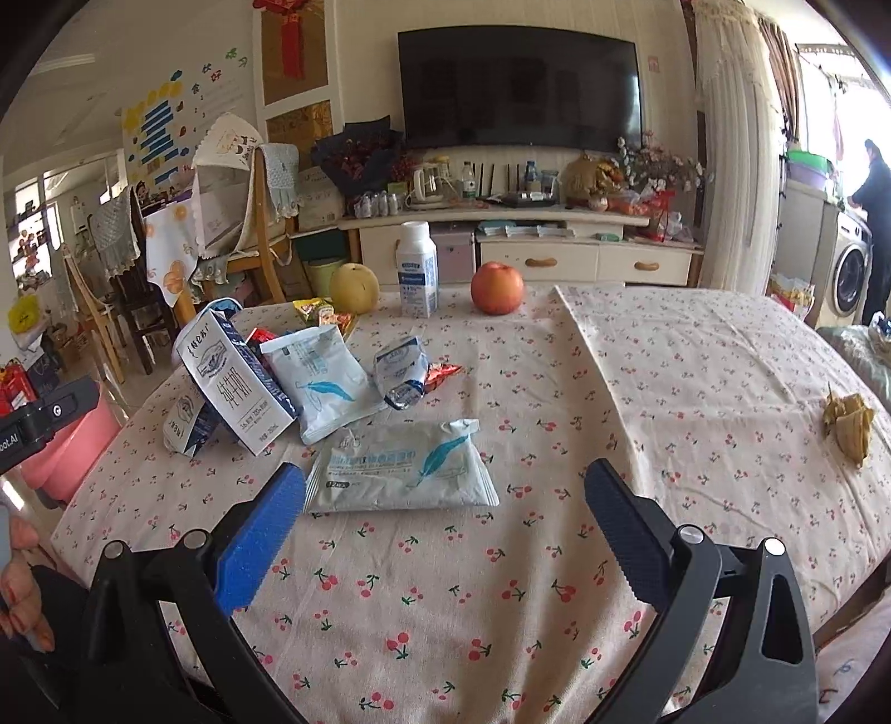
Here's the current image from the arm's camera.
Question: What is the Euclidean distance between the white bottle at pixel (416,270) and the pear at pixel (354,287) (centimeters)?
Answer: I get 10.4 centimeters.

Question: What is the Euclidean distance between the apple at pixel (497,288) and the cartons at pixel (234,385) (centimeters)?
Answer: I get 34.7 centimeters.

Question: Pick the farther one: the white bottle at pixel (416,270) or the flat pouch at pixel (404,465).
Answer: The white bottle is deeper.

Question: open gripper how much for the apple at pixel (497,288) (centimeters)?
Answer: 7.7 centimeters

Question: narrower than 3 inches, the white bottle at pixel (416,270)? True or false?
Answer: true

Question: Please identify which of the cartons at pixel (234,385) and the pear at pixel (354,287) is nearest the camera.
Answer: The cartons is nearer the lens.

